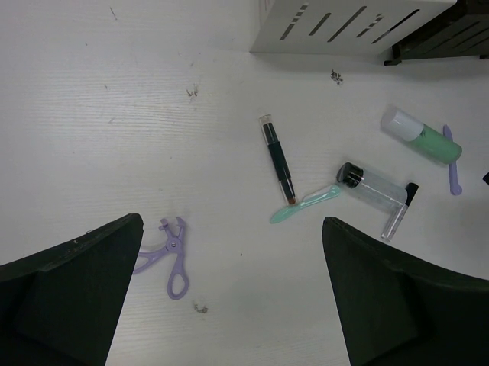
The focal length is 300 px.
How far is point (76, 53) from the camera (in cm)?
34.8
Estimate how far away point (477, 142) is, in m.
0.450
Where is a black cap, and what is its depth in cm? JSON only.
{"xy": [350, 174], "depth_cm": 37.8}
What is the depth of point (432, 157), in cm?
43.5
